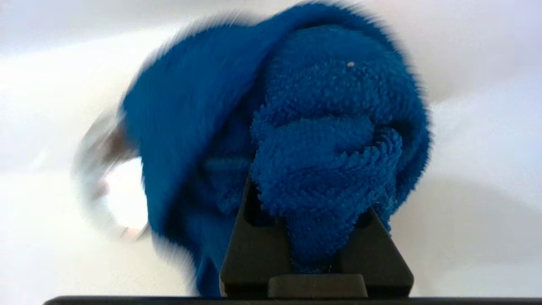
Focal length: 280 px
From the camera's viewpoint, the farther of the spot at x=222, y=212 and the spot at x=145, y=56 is the spot at x=145, y=56.
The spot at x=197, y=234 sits 5 inches from the camera.
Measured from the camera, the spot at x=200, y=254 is 5 inches away.
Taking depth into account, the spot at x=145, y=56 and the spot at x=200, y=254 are 4 inches apart.
